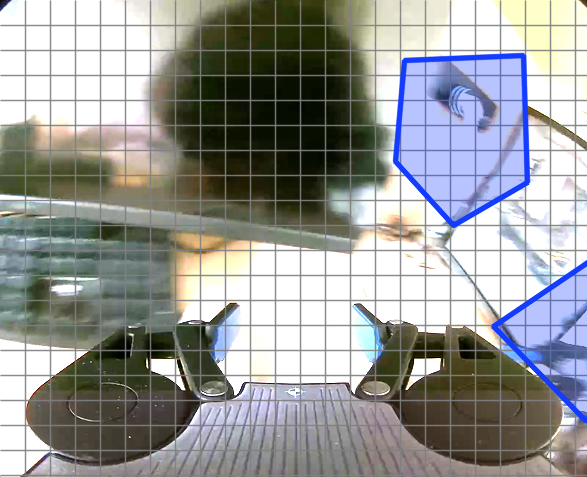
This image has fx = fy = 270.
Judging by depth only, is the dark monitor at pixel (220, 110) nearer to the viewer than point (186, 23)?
No.
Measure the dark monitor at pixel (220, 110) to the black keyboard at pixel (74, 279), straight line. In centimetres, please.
19.9 centimetres.
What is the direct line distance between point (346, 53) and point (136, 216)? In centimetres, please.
21.2 centimetres.
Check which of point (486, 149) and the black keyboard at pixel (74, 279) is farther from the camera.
Point (486, 149).
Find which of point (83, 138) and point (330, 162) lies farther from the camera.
Point (330, 162).
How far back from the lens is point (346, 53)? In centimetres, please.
16.9 centimetres.
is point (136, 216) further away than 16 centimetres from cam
Yes.
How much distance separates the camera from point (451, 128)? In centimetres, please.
44.1 centimetres.
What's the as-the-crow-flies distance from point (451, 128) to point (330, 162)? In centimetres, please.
38.5 centimetres.
